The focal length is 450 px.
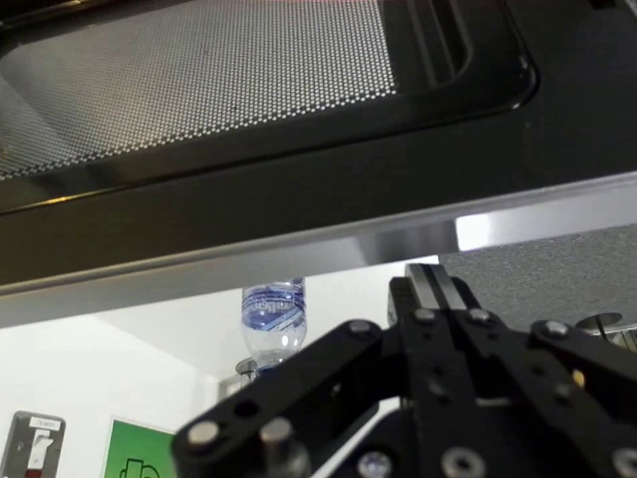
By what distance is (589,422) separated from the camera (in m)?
0.078

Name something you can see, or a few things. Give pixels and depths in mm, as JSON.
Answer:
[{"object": "open microwave door", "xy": [263, 153], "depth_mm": 154}]

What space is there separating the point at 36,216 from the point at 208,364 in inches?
35.92

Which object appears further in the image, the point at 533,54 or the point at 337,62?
the point at 337,62

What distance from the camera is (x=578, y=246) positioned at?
2158 millimetres

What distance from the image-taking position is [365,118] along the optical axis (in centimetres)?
15.0

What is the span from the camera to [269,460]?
0.284 feet

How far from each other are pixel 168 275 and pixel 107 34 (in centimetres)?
18.8

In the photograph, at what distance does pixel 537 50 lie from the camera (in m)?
0.145

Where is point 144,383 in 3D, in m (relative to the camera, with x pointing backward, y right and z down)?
(-0.856, -0.322, 0.268)

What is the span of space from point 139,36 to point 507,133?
213 mm

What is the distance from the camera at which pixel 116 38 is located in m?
0.260

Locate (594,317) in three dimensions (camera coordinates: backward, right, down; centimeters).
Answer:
(-269.8, 168.1, 47.9)

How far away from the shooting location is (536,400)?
0.279 feet

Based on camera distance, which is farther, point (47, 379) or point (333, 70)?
point (47, 379)

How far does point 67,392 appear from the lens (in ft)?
2.262

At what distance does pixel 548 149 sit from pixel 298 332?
14.18 inches

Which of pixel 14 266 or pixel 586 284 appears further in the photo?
pixel 586 284
